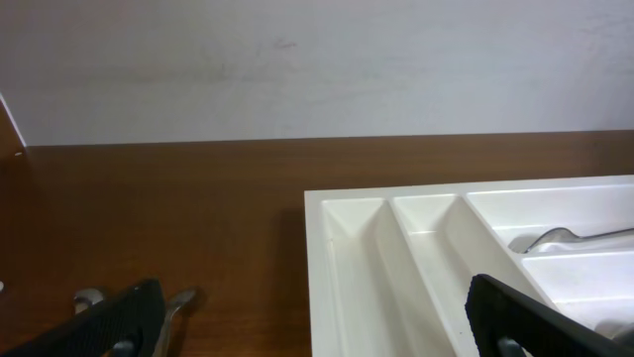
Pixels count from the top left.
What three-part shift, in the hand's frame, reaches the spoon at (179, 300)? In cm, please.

left by 12.6 cm; down by 15.5 cm; forward by 14.1 cm

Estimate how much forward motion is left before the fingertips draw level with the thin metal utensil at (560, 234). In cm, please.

around 22.6 cm

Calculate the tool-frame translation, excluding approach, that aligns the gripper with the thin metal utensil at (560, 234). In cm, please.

right by 27.4 cm; down by 14.3 cm

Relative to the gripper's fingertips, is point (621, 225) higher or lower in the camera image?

higher

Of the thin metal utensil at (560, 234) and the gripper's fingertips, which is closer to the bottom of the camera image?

the gripper's fingertips

